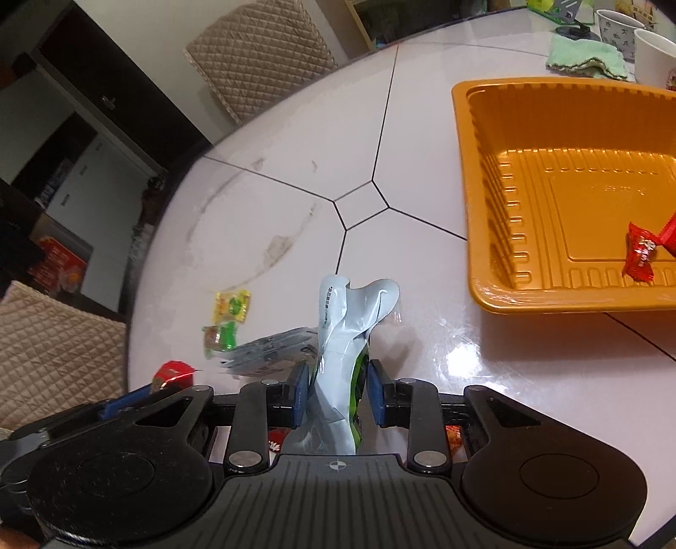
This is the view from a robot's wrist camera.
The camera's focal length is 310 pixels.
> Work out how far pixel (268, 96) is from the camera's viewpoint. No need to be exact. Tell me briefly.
Along the camera's viewing axis, pixel (268, 96) is 95 centimetres out.
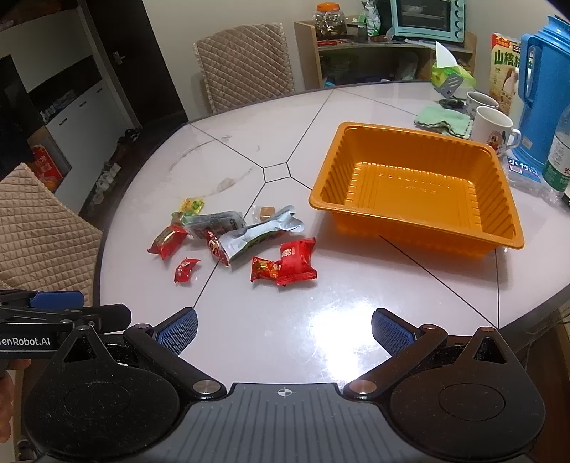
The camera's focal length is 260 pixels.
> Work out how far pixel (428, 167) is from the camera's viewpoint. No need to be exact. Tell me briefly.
Along the camera's viewing axis, pixel (428, 167) is 39 centimetres out.
